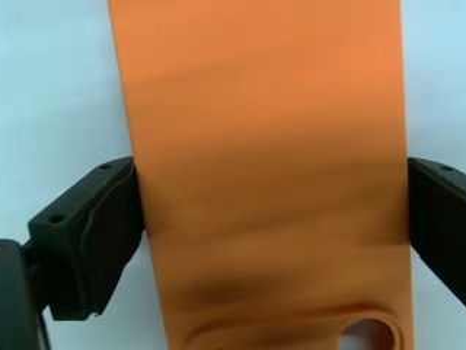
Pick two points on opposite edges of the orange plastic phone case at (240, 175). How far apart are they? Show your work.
Actual size ≈ 6.9 cm
Edge pixels: (140, 179), (405, 169)
Apparent size = √((405 - 140)² + (179 - 169)²) = 265 px
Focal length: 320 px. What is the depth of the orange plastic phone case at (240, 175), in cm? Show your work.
Distance from the camera = focal length · actual size / apparent size = 320 · 6.9 / 265 = 8.3 cm
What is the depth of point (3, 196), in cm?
9.7
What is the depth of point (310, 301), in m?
0.087
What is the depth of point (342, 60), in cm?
7.6
